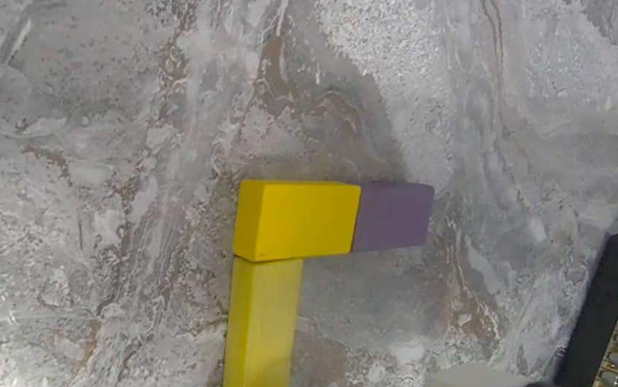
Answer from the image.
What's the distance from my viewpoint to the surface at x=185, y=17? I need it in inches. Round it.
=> The camera is 7 inches from the surface at x=185, y=17.
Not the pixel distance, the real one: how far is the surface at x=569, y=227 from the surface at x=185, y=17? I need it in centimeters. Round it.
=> Just about 39 centimeters.
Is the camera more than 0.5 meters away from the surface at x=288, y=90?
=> no
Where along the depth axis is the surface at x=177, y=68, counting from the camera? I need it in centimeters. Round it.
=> About 18 centimeters from the camera.
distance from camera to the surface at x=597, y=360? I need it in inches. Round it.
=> Its depth is about 20 inches.
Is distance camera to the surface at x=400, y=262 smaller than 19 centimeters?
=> no
